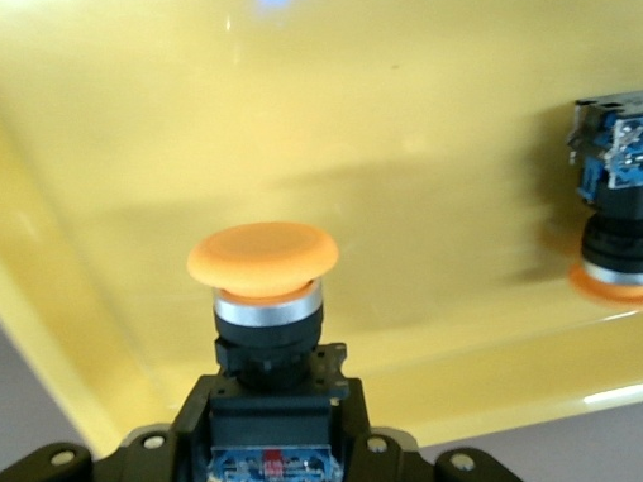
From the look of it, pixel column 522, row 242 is 20.8 cm from the camera.
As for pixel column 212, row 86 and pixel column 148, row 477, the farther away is pixel column 212, row 86.
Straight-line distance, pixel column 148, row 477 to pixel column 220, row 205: 10.9 cm.
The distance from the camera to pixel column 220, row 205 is 19.3 cm.
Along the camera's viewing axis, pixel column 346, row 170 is 18.8 cm out.
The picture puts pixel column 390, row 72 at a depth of 17.1 cm.
